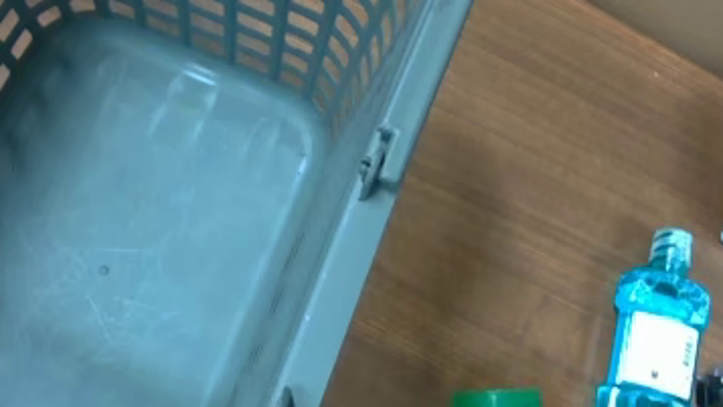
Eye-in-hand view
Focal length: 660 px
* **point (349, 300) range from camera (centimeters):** 24
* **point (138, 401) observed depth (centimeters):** 44
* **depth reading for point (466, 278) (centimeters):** 53
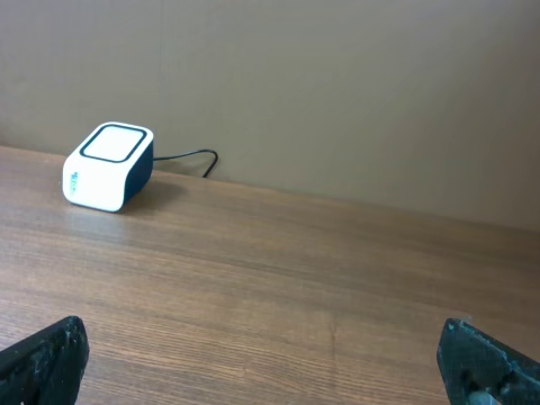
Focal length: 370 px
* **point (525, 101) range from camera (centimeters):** 56
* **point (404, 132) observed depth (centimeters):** 59
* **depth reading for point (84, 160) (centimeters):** 48
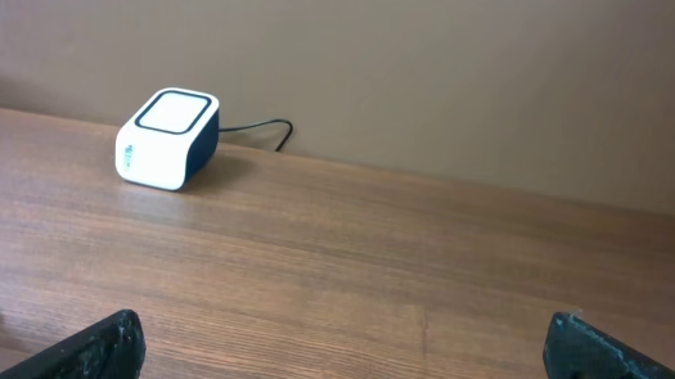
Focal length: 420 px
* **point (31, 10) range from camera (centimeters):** 59
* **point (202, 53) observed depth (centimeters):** 59
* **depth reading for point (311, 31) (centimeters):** 56
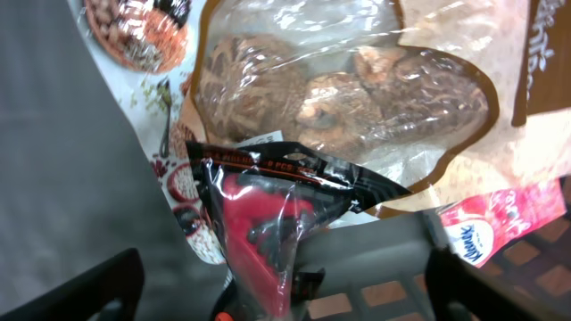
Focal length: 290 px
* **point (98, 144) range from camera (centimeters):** 14
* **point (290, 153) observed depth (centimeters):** 11
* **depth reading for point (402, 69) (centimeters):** 12
